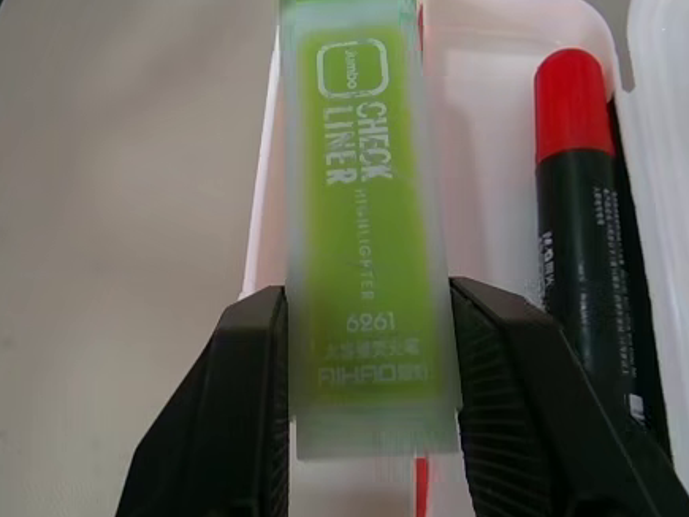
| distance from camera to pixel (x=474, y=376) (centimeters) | 8.3 |
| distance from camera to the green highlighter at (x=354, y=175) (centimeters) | 9.9 |
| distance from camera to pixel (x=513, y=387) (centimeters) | 6.9 |
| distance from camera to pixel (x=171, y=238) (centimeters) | 16.3 |
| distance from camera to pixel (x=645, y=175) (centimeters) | 15.5 |
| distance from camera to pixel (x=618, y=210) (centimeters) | 15.4 |
